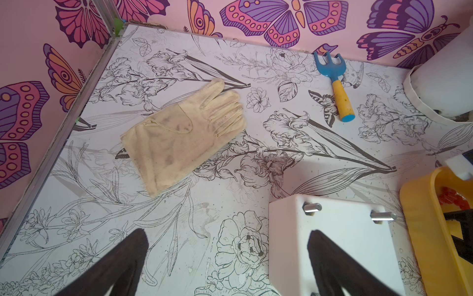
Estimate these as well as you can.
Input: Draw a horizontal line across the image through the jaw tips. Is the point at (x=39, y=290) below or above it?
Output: The point at (x=39, y=290) appears below the jaw tips in the image.
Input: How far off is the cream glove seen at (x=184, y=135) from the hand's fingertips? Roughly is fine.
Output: 10 inches from the fingertips.
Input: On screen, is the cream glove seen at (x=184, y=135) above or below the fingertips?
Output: In the image, the cream glove seen at (x=184, y=135) is above the fingertips.
